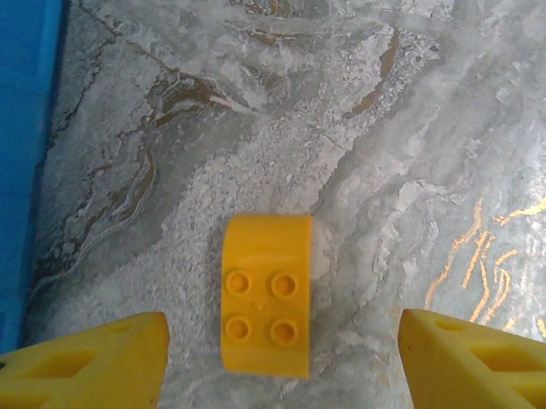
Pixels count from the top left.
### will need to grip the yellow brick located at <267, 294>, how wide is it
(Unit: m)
0.032 m

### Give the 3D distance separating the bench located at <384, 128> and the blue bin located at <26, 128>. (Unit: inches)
5.3 in

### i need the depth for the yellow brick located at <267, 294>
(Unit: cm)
11.7 cm

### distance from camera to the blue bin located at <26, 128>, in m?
0.123 m

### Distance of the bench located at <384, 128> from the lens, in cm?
13.1 cm

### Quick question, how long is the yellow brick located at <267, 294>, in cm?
5.8 cm

